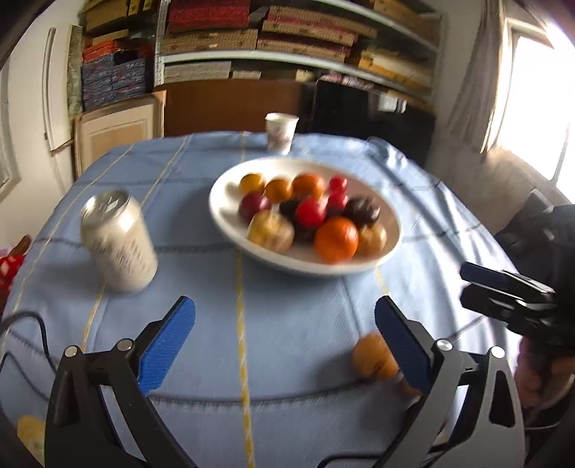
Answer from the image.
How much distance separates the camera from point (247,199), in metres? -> approximately 0.253 metres
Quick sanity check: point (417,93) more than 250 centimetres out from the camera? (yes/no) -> no
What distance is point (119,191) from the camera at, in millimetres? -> approximately 160 millimetres
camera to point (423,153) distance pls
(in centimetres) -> approximately 135.7 centimetres
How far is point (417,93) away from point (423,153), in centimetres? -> approximately 47.7 centimetres
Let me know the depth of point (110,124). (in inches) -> approximately 33.9 inches
